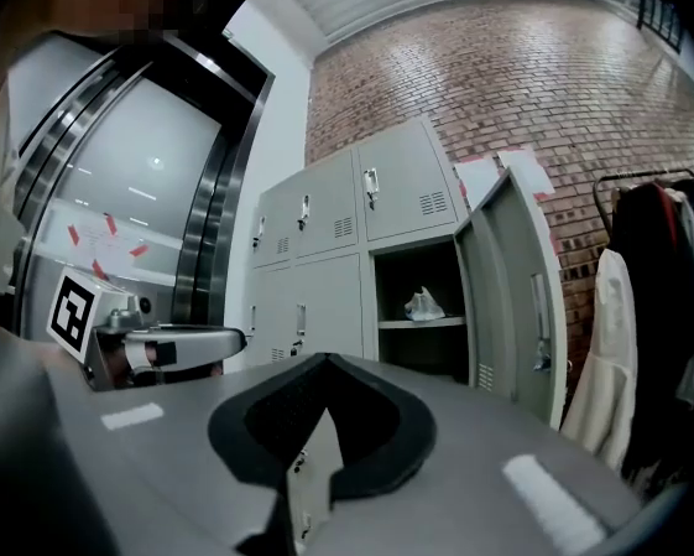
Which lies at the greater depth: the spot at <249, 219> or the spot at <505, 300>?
the spot at <249, 219>
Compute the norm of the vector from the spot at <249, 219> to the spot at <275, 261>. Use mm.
roughly 344 mm
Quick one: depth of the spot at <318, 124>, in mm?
roughly 1416 mm
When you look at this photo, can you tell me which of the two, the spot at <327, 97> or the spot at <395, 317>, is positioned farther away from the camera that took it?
the spot at <327, 97>
